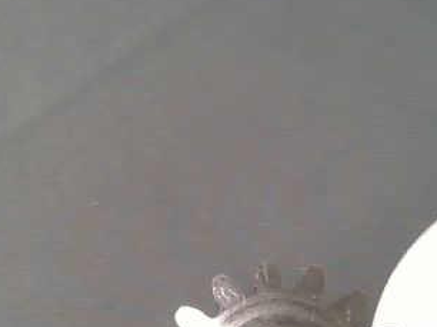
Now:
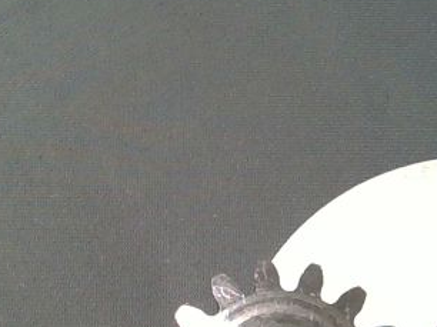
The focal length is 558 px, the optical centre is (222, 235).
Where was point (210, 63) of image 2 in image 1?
[323, 91]
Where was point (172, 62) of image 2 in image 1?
[288, 91]
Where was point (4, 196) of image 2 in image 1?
[155, 218]
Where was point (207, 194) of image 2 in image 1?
[331, 210]
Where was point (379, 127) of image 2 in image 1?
out of view
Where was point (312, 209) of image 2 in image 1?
[423, 220]
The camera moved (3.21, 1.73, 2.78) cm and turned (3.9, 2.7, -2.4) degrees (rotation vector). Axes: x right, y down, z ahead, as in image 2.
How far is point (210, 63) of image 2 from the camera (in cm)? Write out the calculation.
In image 1: (323, 91)
Lens distortion: small
Without the rotation = (323, 91) rotated by (-3.9, -2.7, 2.4) degrees = (300, 135)
Disparity in x = 300 − 210 = 90 px
Pixels from centre = 300 − 222 = 78 px
Depth = (focal length × move right − pixels from centre × move ahead) / disparity = (558 × 3.21 − 78 × 2.78) / 90 = (1791.18 − 216.84) / 90 = 1574.34 / 90 = 17.5 cm
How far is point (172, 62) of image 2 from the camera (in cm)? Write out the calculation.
In image 1: (288, 91)
Lens distortion: small
Without the rotation = (288, 91) rotated by (-3.9, -2.7, 2.4) degrees = (266, 134)
Disparity in x = 266 − 172 = 94 px
Pixels from centre = 266 − 222 = 44 px
Depth = (focal length × move right − pixels from centre × move ahead) / disparity = (558 × 3.21 − 44 × 2.78) / 94 = (1791.18 − 122.32) / 94 = 1668.86 / 94 = 17.8 cm
